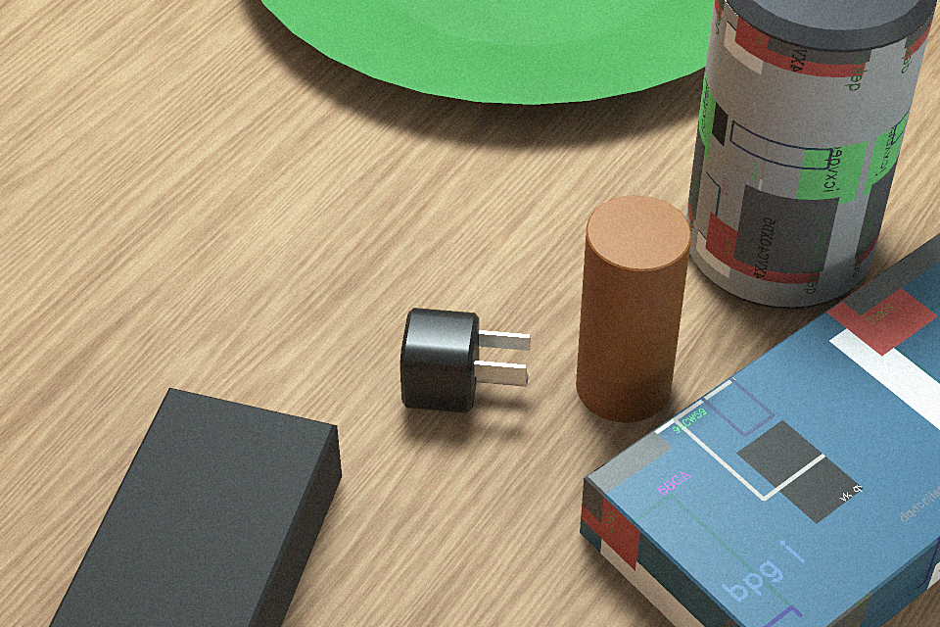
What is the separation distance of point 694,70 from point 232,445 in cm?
23.8

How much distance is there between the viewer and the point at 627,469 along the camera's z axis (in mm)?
521

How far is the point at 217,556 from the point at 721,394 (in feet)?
0.524

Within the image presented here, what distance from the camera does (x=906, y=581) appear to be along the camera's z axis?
0.508 metres

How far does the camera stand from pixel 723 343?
1.944 feet

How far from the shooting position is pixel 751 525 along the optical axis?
0.508 metres

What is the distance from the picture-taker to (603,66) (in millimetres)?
666

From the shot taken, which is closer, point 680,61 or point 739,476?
point 739,476

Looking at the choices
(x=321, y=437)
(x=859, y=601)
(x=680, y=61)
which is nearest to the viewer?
(x=859, y=601)

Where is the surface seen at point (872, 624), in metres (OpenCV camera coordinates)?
(0.117, 0.090, 0.512)

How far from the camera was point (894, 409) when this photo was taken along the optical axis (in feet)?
1.757

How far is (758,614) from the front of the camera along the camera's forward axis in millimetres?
488

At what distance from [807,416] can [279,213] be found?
0.209 m

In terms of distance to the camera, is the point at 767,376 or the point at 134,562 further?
the point at 767,376

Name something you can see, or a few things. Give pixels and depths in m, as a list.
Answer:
- cylinder (631, 307): 0.527 m

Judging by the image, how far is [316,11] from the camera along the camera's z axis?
2.247 ft

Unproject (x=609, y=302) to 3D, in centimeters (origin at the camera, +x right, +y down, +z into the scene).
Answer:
(4.2, -0.3, 52.9)

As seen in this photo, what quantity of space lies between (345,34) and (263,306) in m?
0.128
